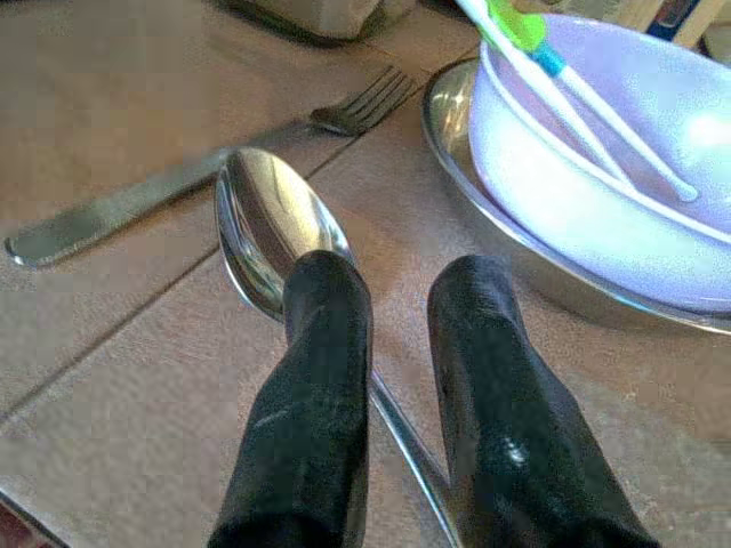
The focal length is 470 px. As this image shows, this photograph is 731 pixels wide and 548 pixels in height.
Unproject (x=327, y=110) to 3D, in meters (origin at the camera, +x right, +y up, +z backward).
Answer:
(-0.020, 0.086, -0.237)

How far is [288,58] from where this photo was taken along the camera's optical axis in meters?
0.267

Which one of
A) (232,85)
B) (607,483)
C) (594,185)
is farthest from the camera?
(232,85)

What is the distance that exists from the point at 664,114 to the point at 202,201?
0.210 metres

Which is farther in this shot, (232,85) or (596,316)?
(232,85)

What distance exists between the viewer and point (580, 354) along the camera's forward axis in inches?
6.70

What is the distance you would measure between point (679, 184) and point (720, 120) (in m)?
0.038

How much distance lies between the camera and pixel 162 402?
0.424 ft

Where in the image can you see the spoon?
[270,228]

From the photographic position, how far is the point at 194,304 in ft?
0.491

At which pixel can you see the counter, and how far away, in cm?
[103, 365], 13.2 cm

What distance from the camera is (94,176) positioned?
0.580ft

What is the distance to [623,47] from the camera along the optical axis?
0.204 metres

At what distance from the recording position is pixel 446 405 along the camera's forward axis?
0.249ft

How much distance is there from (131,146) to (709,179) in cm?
25.2

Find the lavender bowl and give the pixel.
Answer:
(595,194)

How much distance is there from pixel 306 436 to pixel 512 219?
0.389 ft

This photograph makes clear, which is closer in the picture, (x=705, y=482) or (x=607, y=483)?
(x=607, y=483)

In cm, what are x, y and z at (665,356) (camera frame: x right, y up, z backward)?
(11.8, -3.1, -17.9)

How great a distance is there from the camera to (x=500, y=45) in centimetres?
15.0
